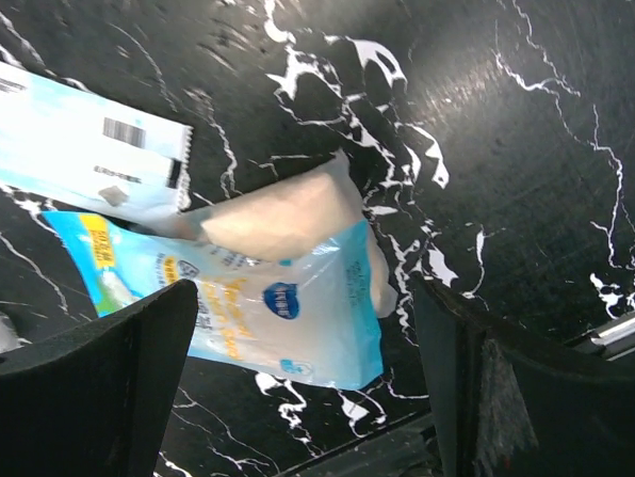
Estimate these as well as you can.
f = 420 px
The real-world distance between the spot at <429, 177> and the spot at <332, 106> is approximately 6 cm.
From the lens, the spot at <550, 184> is about 20 cm away.
Looking through the camera, the spot at <78, 269> is about 24 cm away.
The spot at <304, 25> lies at roughly 18 cm from the camera.
The spot at <603, 223> appears at a camera distance of 21 cm.
The camera depth at the spot at <312, 210> is 19 cm.
The camera's distance to the spot at <429, 177> comes out to 20 cm.
The camera's distance to the spot at <332, 106> comes out to 19 cm.
